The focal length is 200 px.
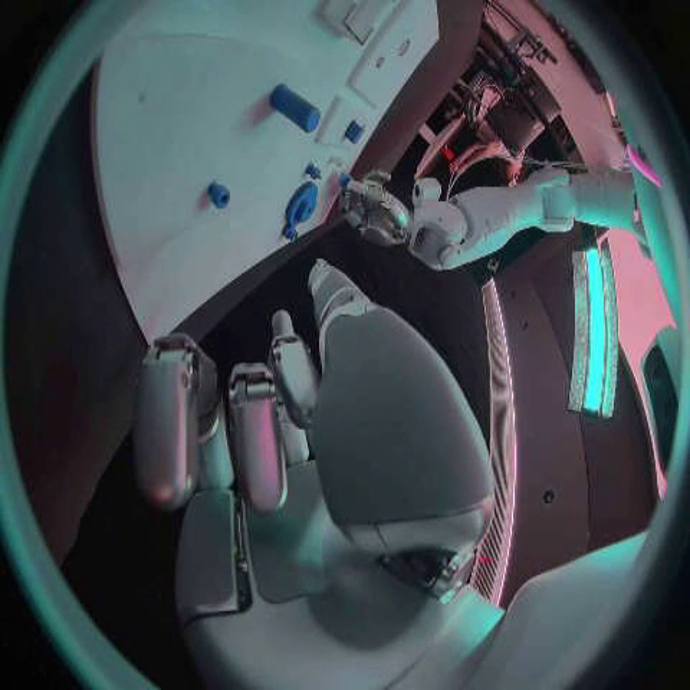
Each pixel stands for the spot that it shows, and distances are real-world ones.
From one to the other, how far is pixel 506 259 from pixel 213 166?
3.255m

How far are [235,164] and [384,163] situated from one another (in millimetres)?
523

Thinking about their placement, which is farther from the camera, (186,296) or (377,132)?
(377,132)

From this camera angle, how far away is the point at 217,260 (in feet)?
0.601

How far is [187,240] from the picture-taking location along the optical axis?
0.122 m

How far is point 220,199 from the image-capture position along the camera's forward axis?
10.7 cm

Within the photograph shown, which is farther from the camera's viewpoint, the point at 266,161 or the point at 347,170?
the point at 347,170

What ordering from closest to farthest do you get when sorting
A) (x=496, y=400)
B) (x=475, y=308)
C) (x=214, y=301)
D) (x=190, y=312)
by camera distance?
(x=190, y=312) → (x=214, y=301) → (x=496, y=400) → (x=475, y=308)

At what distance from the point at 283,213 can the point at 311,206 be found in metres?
0.044

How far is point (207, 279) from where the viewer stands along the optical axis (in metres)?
0.186

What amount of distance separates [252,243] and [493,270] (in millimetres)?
3106

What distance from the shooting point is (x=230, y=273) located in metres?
0.226

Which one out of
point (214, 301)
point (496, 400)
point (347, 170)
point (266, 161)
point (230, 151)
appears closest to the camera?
point (230, 151)

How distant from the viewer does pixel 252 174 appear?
0.138 m

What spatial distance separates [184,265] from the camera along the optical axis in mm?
138

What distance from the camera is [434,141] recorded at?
1.055 m

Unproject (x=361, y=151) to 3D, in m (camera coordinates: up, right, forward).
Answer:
(0.290, 0.041, 0.294)

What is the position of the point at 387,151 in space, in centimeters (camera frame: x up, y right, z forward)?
(40.5, 12.5, 40.3)

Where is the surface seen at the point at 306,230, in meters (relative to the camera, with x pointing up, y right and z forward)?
(0.186, -0.067, 0.365)

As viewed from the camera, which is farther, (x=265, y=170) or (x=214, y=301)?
(x=214, y=301)

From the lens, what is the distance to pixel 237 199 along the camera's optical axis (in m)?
0.145

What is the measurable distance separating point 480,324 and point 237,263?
222.2cm

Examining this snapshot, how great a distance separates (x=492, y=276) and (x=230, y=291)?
3131mm
